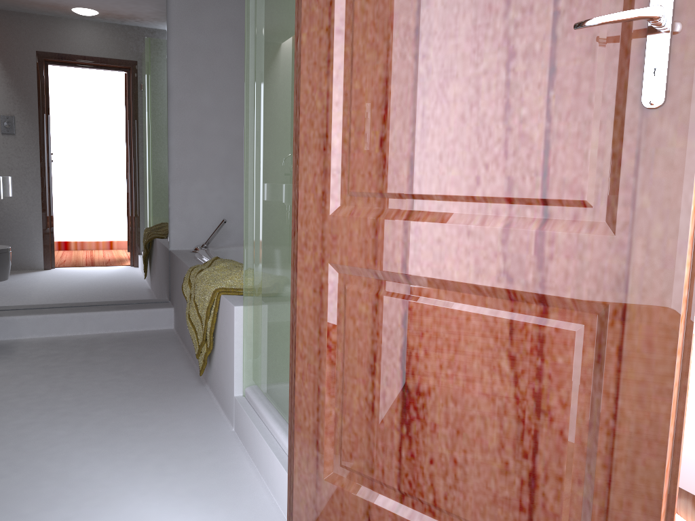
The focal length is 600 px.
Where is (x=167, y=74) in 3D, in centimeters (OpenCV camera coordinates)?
(-107, -111, 357)

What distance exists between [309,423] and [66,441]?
4.07 ft

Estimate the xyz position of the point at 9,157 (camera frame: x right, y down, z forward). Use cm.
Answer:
(-184, -56, 329)

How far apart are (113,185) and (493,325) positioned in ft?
10.2

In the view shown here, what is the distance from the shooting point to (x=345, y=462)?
1.14 meters

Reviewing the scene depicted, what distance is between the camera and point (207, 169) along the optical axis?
373 cm

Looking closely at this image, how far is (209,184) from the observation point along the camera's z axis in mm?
3750

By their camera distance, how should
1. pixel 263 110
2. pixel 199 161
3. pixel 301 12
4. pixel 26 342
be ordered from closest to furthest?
pixel 301 12, pixel 263 110, pixel 26 342, pixel 199 161

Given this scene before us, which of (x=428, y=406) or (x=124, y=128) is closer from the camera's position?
(x=428, y=406)

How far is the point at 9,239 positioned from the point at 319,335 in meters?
2.85

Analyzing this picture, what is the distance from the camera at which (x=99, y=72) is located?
3.41 m

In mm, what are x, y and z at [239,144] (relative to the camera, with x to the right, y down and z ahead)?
(-682, -733, 3792)

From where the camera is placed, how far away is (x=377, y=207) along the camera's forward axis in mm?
1046

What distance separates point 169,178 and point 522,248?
313 cm

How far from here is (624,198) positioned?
2.51 ft

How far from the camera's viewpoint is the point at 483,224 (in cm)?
90

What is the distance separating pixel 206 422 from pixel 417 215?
1534 mm

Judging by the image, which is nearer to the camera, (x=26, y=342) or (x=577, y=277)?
(x=577, y=277)

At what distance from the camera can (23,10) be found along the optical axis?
322cm

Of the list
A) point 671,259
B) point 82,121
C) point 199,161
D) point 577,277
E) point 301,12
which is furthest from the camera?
point 199,161

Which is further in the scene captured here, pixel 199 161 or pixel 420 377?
pixel 199 161

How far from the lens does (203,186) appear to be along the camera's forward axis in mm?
3736

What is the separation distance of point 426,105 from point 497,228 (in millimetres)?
233
